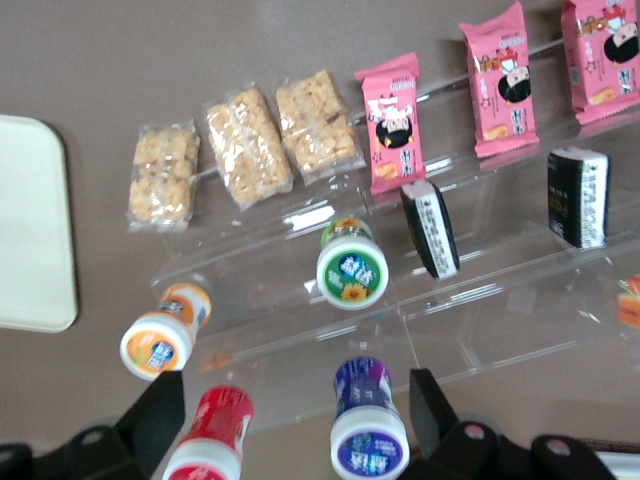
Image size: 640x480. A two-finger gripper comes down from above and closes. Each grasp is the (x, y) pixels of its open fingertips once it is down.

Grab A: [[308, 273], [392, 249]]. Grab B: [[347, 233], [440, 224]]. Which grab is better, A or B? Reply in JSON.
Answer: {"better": "A", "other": "finger_hits_object"}

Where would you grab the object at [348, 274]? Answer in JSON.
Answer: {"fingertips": [[305, 268], [395, 259]]}

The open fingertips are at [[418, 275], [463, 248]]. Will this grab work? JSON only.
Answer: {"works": true}

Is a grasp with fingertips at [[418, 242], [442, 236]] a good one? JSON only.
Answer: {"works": false, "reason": "too_narrow"}

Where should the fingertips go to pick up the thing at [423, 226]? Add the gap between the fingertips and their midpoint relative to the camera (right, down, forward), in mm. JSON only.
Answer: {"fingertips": [[399, 236], [456, 218]], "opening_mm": 52, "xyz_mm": [91, -12, 340]}

